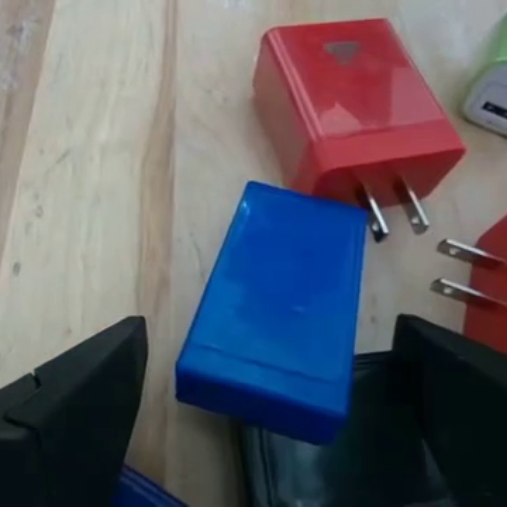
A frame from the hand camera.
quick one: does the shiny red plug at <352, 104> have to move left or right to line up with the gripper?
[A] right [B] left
B
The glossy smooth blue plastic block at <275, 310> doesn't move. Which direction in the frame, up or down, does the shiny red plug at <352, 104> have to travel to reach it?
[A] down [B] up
A
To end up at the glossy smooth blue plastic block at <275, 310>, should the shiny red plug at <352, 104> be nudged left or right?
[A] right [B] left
B
